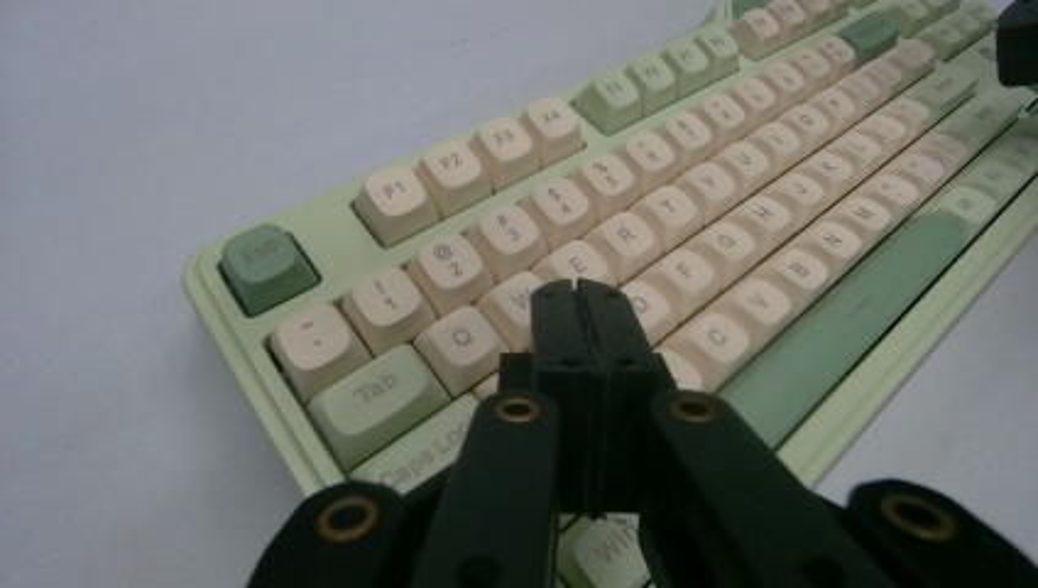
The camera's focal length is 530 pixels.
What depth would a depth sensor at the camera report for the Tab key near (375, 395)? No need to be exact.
approximately 5 in
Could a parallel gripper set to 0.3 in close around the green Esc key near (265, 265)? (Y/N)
N
